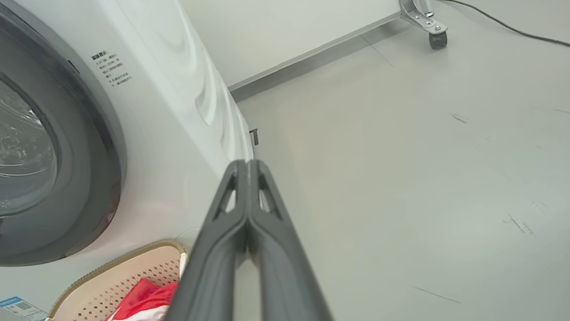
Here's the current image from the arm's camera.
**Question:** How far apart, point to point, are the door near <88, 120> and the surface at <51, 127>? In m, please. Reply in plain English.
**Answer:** From the door near <88, 120> to the surface at <51, 127> it is 0.054 metres.

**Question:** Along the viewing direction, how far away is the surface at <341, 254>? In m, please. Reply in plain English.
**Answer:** The surface at <341, 254> has a depth from the camera of 0.588 metres.

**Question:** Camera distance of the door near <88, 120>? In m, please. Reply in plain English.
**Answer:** In camera coordinates, the door near <88, 120> has a depth of 0.349 metres.

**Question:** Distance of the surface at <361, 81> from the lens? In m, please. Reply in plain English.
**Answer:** The surface at <361, 81> appears at a camera distance of 0.945 metres.

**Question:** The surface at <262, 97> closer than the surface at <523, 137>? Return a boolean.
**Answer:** false

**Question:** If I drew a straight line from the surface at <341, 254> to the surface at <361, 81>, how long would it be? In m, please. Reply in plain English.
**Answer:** Straight-line distance, the surface at <341, 254> to the surface at <361, 81>: 0.530 metres.

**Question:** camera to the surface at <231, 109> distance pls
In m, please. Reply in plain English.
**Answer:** The picture puts the surface at <231, 109> at a depth of 0.769 metres.

